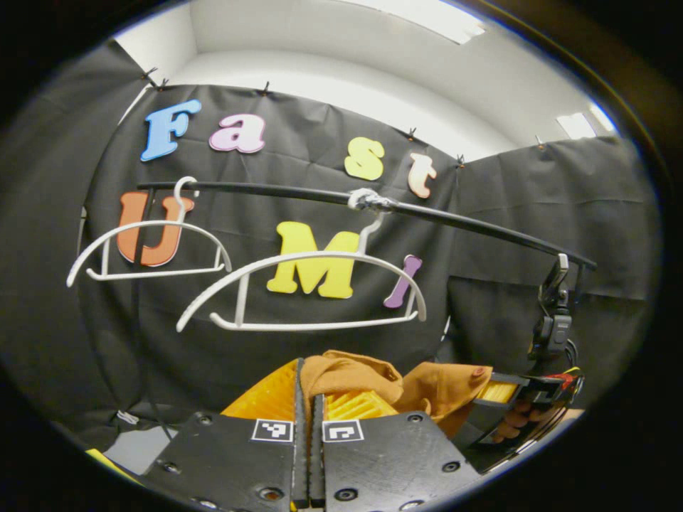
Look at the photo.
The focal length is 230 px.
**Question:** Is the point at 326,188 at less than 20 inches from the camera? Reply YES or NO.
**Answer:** NO

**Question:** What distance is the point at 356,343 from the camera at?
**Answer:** approximately 869 millimeters

